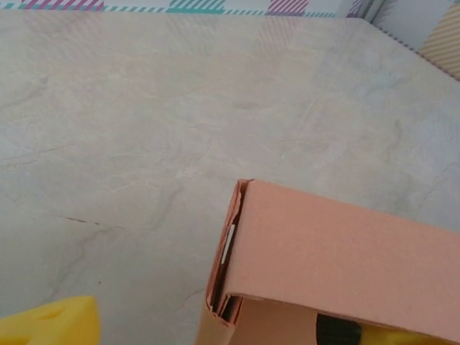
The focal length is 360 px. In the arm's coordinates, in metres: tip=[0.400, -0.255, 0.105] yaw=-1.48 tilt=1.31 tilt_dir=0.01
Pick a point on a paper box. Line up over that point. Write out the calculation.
Paper box: pixel (309, 266)
Where the gripper would land: (210, 316)
Gap right in the picture ≈ 0.008 m
Gap up in the picture ≈ -0.007 m, ignoring height (the point only appears above the landing spot because of the viewpoint)
Picture right, in the arm's axes = (cos(yaw), sin(yaw)) = (cos(-1.48), sin(-1.48)) = (0.091, -0.996)
Picture up, in the arm's axes = (-sin(yaw), cos(yaw)) = (0.996, 0.091)
Move = gap right × picture right + gap up × picture up = 0.008 × (0.091, -0.996) + (-0.007) × (0.996, 0.091) = (-0.006, -0.009) m
New position = tip + move = (0.400, -0.255) + (-0.006, -0.009) = (0.394, -0.264) m
Distance to move = √((-0.006)² + (-0.009)²) = 0.011 m
Lined up already (within 0.02 m)? 0.011 < 0.02, so yes
